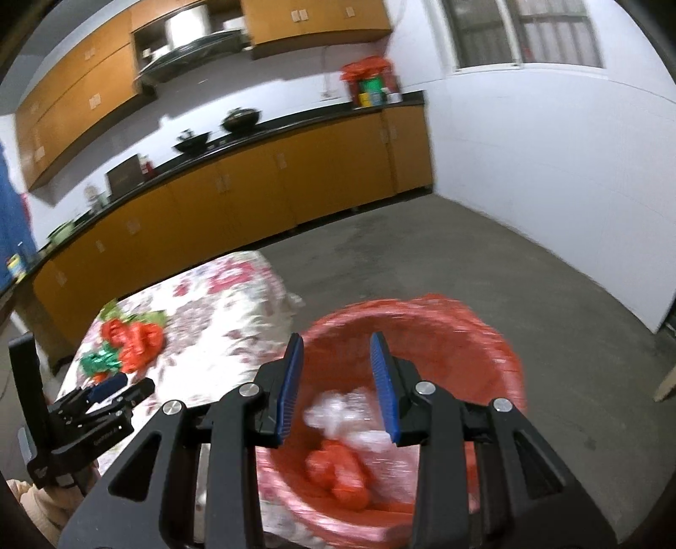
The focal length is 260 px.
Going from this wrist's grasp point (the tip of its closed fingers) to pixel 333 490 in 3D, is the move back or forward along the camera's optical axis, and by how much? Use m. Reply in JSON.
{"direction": "forward", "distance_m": 0.077}

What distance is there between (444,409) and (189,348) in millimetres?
393

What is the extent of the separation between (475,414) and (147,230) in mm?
2025

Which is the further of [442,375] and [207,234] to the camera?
[207,234]

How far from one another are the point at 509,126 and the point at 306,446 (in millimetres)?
1578

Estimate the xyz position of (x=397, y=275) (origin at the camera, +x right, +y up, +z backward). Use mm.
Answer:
(286, -7, -1222)

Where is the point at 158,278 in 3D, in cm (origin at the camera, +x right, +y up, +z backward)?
(-138.1, -3.1, -167.0)

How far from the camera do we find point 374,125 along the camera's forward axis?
1605 millimetres

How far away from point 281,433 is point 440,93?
1.99m

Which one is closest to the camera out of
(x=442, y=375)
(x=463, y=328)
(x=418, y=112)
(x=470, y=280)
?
(x=463, y=328)

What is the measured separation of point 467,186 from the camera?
158.9cm

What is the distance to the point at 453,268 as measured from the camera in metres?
1.16

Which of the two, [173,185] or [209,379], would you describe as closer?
[209,379]

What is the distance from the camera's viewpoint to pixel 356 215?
1.93 metres

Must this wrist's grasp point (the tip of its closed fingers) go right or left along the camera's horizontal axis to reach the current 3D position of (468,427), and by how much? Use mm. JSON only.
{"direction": "right", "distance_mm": 37}

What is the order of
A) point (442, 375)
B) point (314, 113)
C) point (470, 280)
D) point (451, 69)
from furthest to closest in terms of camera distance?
point (314, 113)
point (451, 69)
point (470, 280)
point (442, 375)

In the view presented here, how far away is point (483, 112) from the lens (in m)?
1.13

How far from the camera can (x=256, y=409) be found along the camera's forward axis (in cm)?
7.0

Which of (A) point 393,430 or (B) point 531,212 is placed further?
(B) point 531,212

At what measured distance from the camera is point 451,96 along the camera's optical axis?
1.31 meters

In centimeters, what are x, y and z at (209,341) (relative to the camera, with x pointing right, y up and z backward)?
(-19.4, -10.2, -35.1)

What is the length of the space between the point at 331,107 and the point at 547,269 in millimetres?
2025

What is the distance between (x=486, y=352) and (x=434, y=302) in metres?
0.10

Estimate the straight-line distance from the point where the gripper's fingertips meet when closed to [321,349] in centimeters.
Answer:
20.3

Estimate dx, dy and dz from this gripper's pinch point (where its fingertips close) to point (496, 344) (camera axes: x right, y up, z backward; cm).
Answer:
(17.4, -4.1, -11.3)

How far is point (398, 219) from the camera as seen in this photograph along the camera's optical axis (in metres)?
1.73

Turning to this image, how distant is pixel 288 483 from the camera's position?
171mm
